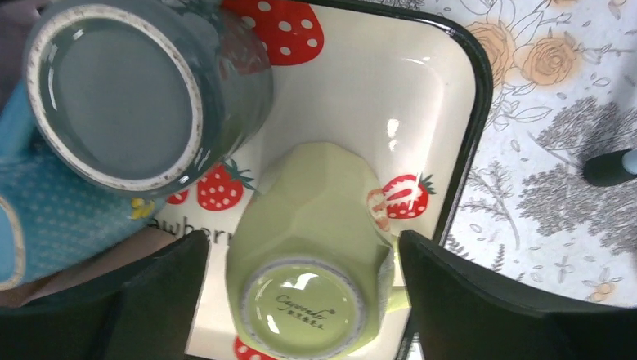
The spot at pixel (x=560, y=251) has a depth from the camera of 24.0 cm.
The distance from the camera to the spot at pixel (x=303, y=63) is 21.0 cm.
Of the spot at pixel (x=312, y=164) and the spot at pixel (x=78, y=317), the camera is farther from the spot at pixel (x=312, y=164).
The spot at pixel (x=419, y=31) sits 19.5 cm from the camera.
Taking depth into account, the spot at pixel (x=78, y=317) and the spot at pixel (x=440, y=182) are 20.1 cm apart.
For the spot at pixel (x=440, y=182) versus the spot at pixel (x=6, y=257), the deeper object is the spot at pixel (x=440, y=182).
